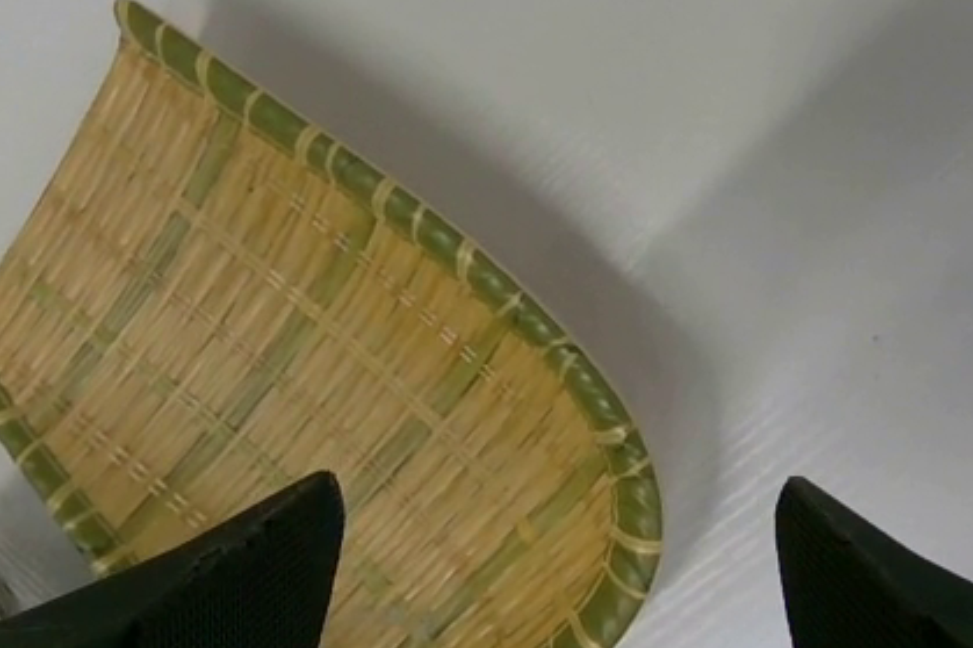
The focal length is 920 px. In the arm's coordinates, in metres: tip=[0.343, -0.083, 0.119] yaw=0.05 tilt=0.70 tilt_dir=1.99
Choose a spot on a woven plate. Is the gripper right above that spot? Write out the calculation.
Woven plate: at (224, 312)
Where the gripper would land: (687, 365)
Error right in the picture ≈ -0.132 m
Error up in the picture ≈ 0.012 m
Picture right, in the arm's axes = (cos(yaw), sin(yaw)) = (cos(0.05), sin(0.05)) = (0.999, 0.050)
Picture up, in the arm's axes = (-sin(yaw), cos(yaw)) = (-0.050, 0.999)
Move = error right × picture right + error up × picture up = -0.132 × (0.999, 0.050) + 0.012 × (-0.050, 0.999) = (-0.132, 0.005) m
New position = tip + move = (0.343, -0.083) + (-0.132, 0.005) = (0.211, -0.078) m
Length of the move = √((-0.132)² + 0.005²) = 0.132 m
Lined up (within 0.02 m)? 0.132 ≥ 0.02, so no
